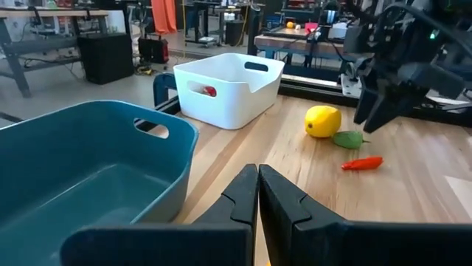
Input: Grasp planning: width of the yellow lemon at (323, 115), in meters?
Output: My estimate is 0.055 meters.
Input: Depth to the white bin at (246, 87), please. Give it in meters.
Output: 0.358 meters, roughly.
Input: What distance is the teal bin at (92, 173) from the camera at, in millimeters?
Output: Its depth is about 262 millimeters.
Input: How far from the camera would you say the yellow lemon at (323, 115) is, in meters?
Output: It's 0.358 meters away.
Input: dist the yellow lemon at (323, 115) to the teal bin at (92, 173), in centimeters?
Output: Close to 31.2 centimeters.
